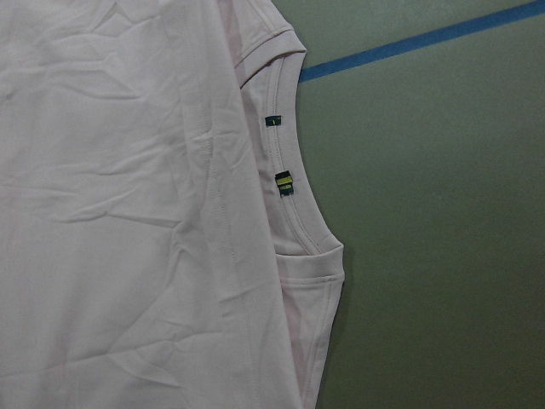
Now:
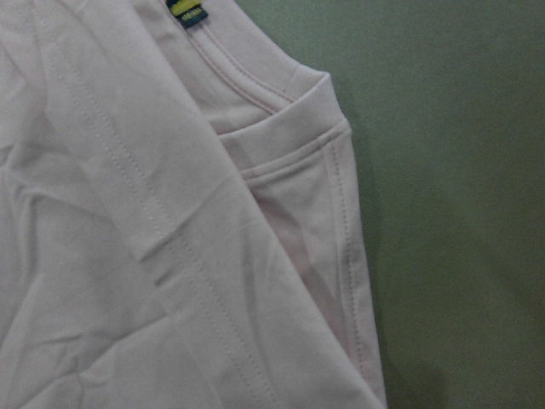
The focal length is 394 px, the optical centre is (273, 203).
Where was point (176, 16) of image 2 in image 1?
[278, 185]
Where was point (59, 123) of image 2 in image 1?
[204, 218]
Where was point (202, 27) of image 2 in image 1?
[288, 195]
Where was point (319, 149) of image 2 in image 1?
[324, 282]
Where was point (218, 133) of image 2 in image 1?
[276, 253]
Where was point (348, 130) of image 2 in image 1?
[342, 279]
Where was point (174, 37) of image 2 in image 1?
[273, 194]
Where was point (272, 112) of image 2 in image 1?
[307, 253]
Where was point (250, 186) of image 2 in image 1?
[283, 287]
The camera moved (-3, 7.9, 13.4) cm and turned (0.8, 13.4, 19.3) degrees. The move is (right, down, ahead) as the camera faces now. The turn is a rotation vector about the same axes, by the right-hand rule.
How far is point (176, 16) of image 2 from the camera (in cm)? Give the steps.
Same point in image 1: (278, 185)
Lens distortion: small
Without the rotation = (278, 185) rotated by (-0.8, -13.4, -19.3) degrees = (181, 205)
Disparity in y = 205 - 16 = 189 px
Pixels from centre = 205 - 203 = 2 px
Depth = (focal length * move down - pixels from centre * move ahead) / disparity = (394 * 7.9 - 2 * 13.4) / 189 = (3112.6 - 26.8) / 189 = 3085.8 / 189 = 16.3 cm
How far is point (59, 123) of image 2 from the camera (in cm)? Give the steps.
Same point in image 1: (204, 218)
Lens distortion: small
Without the rotation = (204, 218) rotated by (-0.8, -13.4, -19.3) degrees = (116, 264)
Disparity in y = 264 - 123 = 141 px
Pixels from centre = 264 - 203 = 61 px
Depth = (focal length * move down - pixels from centre * move ahead) / disparity = (394 * 7.9 - 61 * 13.4) / 141 = (3112.6 - 817.4) / 141 = 2295.2 / 141 = 16.3 cm
